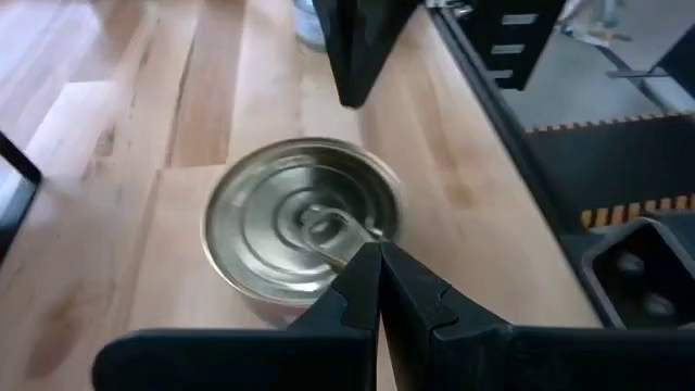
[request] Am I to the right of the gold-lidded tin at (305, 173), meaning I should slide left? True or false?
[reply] true
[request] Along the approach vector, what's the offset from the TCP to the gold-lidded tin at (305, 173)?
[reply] about 5.7 cm
